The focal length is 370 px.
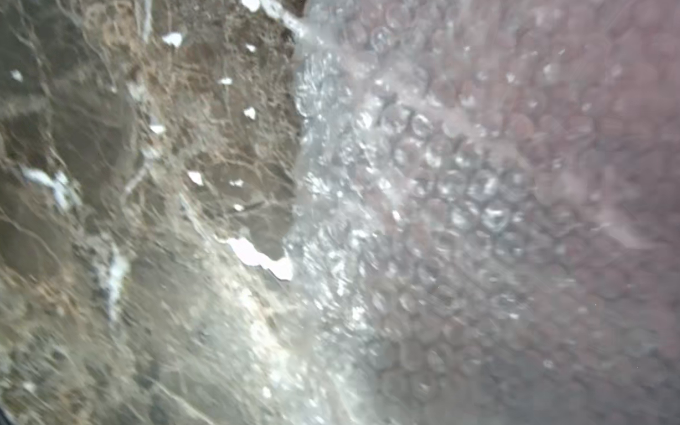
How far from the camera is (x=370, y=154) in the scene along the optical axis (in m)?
0.14

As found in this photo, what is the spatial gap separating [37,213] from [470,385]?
194mm

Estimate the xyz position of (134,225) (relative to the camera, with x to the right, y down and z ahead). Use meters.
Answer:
(-0.085, 0.006, 0.164)

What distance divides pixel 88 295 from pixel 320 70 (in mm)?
132

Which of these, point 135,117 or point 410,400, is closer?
point 410,400

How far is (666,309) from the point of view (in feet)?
0.38

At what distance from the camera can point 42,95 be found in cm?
17.8

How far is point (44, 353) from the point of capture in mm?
168

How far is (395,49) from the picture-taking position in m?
0.15

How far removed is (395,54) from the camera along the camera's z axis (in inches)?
5.76

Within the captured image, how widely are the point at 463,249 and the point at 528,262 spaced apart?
0.02 metres

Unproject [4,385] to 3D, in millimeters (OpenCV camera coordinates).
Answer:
(-149, 73, 171)

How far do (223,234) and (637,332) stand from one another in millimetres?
157

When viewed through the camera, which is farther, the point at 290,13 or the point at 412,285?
the point at 290,13

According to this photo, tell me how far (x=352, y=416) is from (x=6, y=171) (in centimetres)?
18.0

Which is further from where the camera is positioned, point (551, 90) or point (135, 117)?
point (135, 117)

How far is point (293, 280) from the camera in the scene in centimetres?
14.6

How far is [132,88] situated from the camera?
0.555 feet

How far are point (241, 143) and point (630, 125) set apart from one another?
0.14 metres

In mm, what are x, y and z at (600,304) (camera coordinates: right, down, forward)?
(92, 30, 121)

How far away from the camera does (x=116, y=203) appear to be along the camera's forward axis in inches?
6.54
